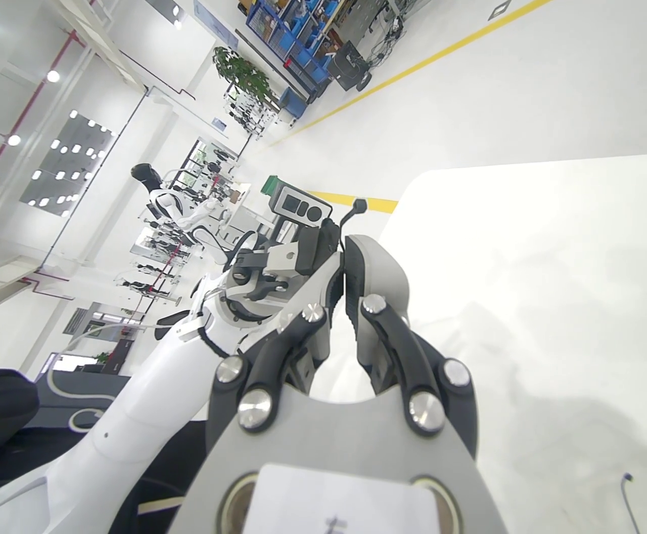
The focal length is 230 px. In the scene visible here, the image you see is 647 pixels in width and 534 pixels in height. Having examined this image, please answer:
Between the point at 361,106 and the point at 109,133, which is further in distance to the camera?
the point at 109,133

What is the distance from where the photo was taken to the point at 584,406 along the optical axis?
0.206m

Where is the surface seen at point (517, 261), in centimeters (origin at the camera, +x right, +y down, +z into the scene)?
(23.0, 1.6, 29.6)

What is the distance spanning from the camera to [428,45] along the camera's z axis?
7.315 ft

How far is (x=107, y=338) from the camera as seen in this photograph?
16.806ft

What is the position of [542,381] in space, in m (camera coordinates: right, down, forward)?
(0.206, 0.135, 0.232)

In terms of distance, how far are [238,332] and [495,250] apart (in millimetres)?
355

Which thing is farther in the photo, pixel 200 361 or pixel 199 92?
pixel 199 92

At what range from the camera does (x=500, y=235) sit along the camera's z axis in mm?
327

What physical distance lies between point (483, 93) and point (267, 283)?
1875 mm

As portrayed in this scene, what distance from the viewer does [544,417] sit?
0.220m

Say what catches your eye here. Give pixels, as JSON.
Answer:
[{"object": "thin black zip tie", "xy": [359, 207]}]

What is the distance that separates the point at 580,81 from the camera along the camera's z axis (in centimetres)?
102.8

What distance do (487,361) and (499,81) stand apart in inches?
70.39

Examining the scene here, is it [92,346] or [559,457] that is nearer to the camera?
[559,457]

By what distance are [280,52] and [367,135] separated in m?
3.332

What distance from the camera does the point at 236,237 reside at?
3.057 metres

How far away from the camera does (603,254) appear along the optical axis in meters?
0.243
